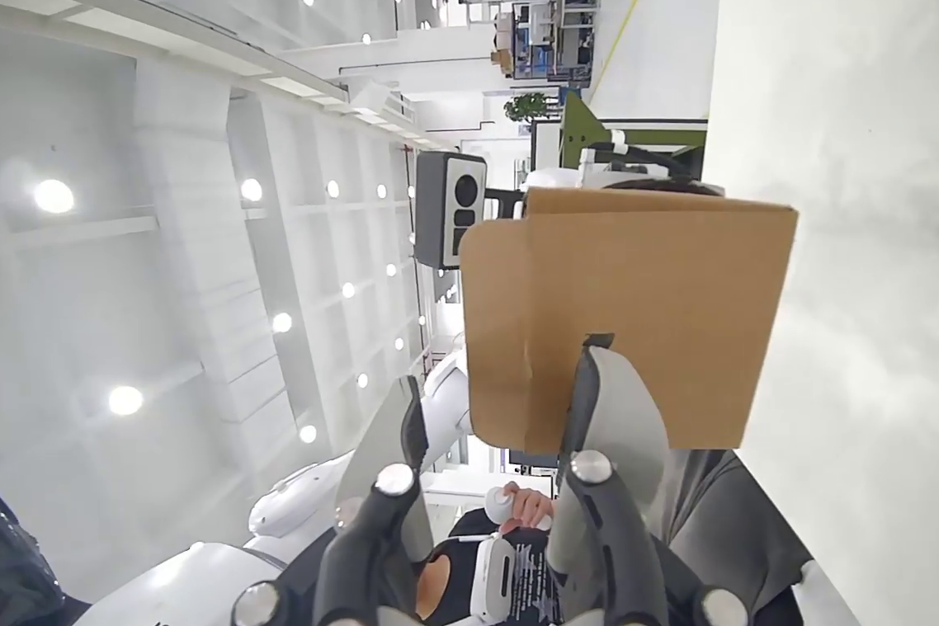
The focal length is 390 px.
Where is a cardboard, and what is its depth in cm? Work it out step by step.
Pixel: (682, 276)
Edge pixels: (464, 321), (772, 321)
Size in pixels = 772 - 464 = 308 px
True size: about 9.7 cm
Depth = focal length * true size / size in pixels = 390 * 9.7 / 308 = 12.3 cm
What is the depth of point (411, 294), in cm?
628.8
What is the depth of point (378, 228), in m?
5.48
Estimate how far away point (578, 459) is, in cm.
8.7
